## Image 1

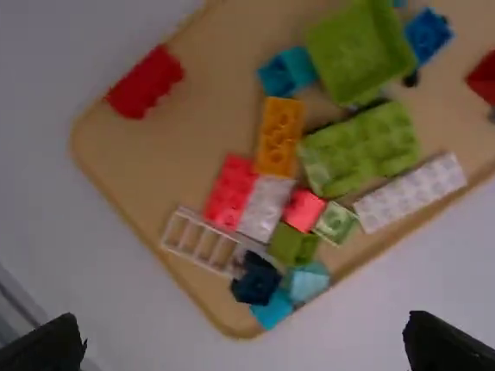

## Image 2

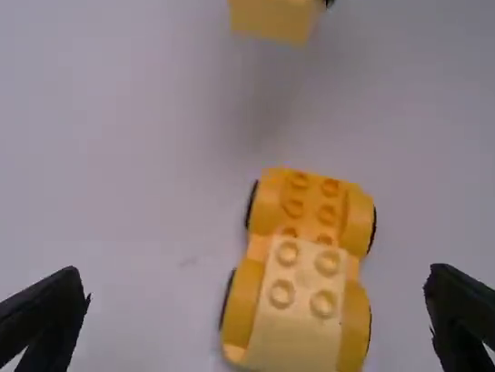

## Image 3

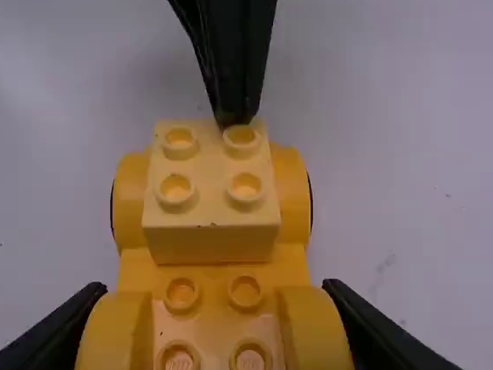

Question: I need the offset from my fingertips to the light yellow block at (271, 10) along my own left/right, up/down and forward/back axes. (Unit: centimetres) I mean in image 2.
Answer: Right 0.6 centimetres, up 6.4 centimetres, forward 7.0 centimetres.

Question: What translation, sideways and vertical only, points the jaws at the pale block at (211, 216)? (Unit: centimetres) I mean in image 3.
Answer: Left 0.1 centimetres, up 2.9 centimetres.

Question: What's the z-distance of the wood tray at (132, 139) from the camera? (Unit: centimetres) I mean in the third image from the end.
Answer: 31.0 centimetres.

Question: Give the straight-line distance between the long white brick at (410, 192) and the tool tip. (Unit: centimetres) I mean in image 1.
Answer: 25.6 centimetres.

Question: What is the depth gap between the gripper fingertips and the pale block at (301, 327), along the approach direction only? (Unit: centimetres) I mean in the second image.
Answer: 1.7 centimetres.

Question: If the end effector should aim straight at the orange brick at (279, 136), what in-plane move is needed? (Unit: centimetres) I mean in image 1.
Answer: Right 3.0 centimetres, up 0.4 centimetres.

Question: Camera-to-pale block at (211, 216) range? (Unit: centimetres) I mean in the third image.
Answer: 8.0 centimetres.

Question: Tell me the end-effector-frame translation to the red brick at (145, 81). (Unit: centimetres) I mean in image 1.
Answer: Left 7.9 centimetres, up 4.7 centimetres, forward 22.0 centimetres.

